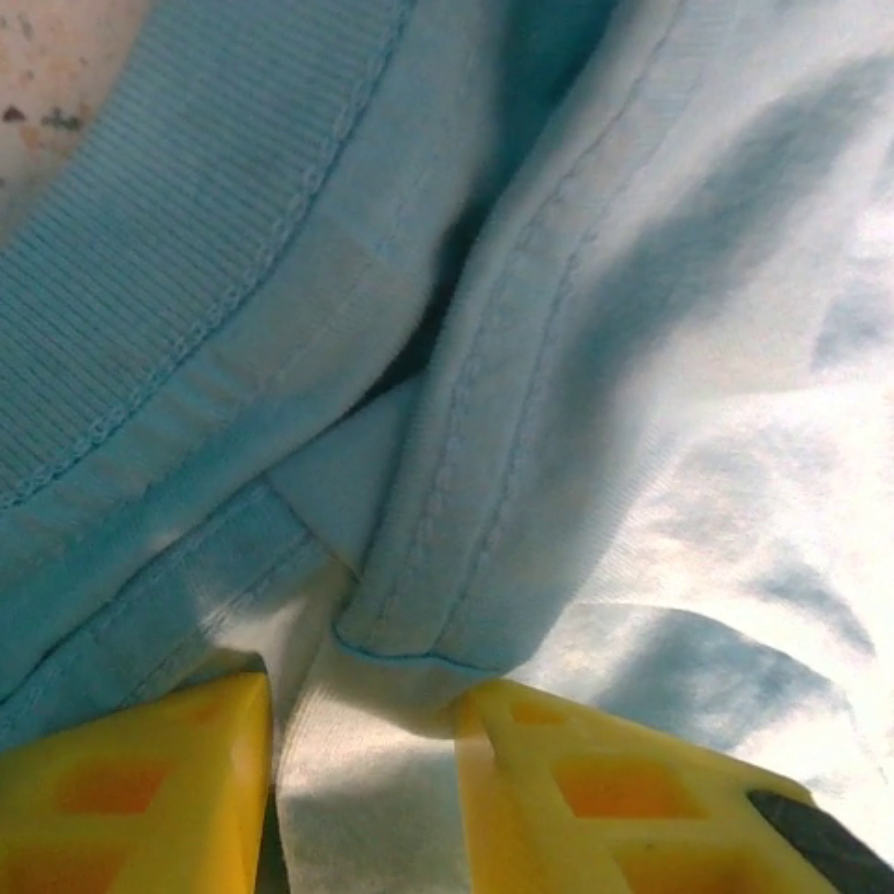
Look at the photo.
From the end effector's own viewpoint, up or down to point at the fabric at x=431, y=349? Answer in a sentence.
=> The gripper should go up.
